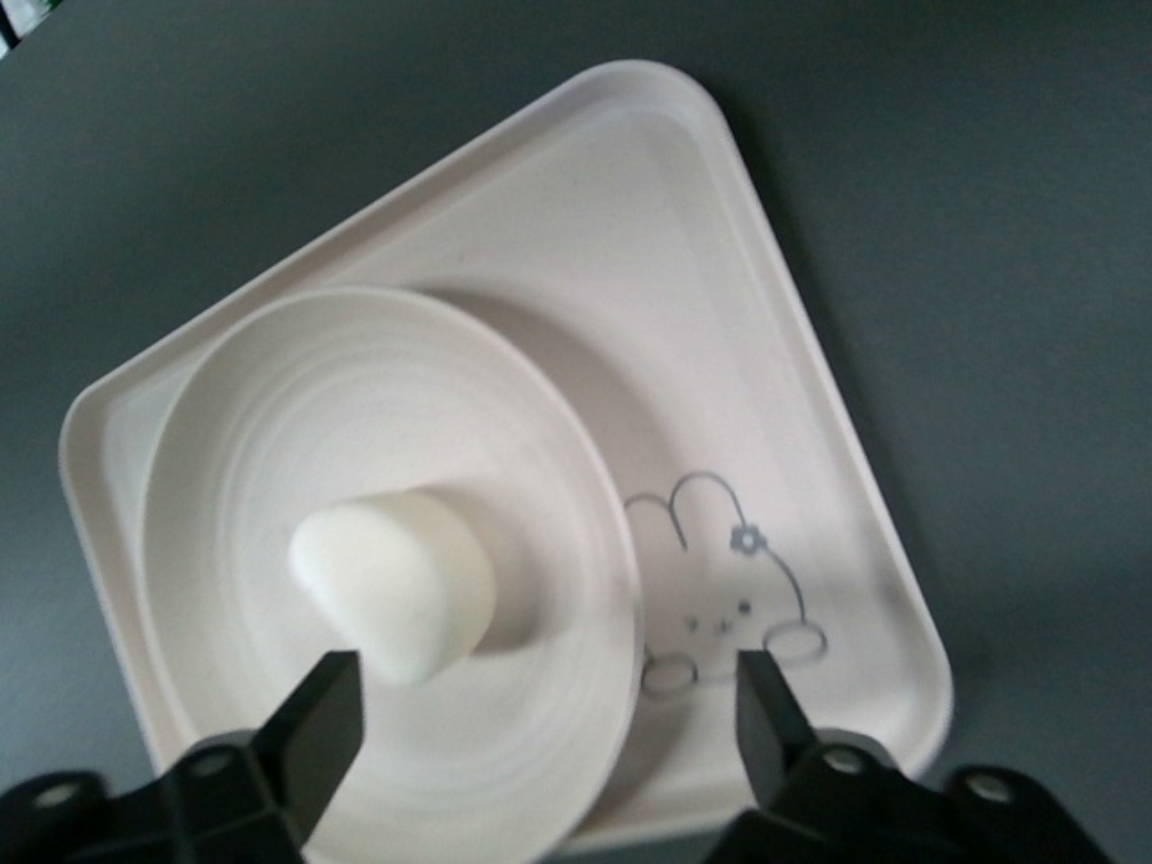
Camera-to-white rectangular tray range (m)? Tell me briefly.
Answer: That's 0.215 m.
